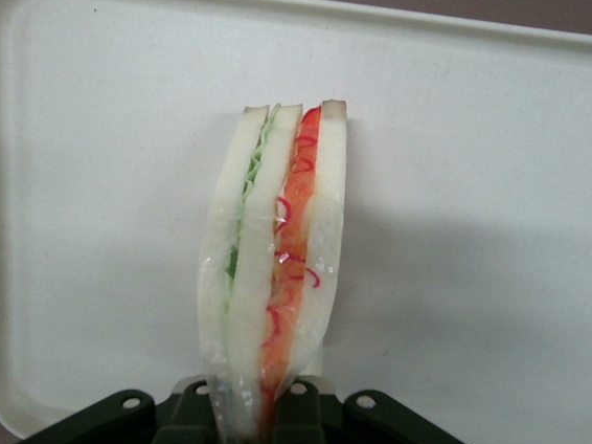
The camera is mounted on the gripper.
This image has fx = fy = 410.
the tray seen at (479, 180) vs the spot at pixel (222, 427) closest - the spot at pixel (222, 427)
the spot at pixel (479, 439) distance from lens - 9.3in
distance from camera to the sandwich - 5.5in
